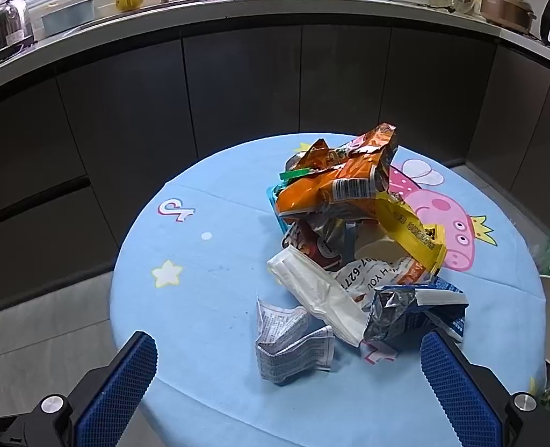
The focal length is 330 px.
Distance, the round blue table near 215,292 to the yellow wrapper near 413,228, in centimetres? about 22.0 centimetres
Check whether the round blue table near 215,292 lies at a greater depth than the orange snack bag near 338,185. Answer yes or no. yes
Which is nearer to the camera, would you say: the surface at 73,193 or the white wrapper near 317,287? the white wrapper near 317,287
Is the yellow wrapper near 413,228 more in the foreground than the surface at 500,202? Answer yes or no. yes
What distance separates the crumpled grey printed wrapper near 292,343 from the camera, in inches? about 10.3 inches
